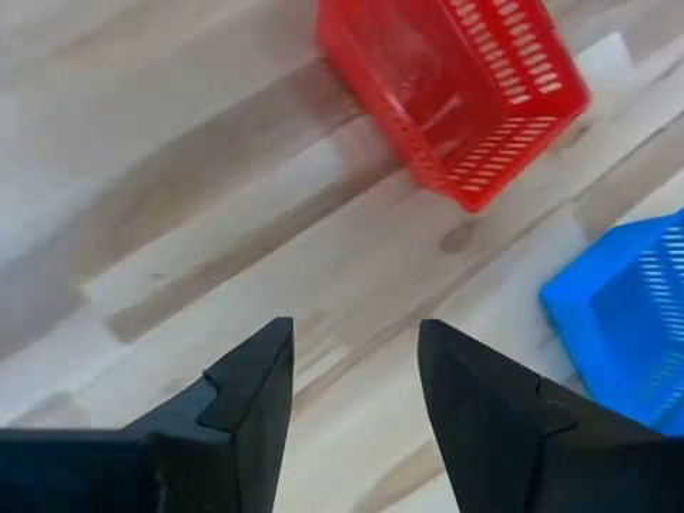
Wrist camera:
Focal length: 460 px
To line the gripper up with the red basket at (455, 97) in its own frame, it must move 2.1 inches up.
The red basket at (455, 97) lies ahead of the gripper tips, along the gripper axis, by 9.8 inches.
To line up with the red basket at (455, 97), the gripper must shift right.
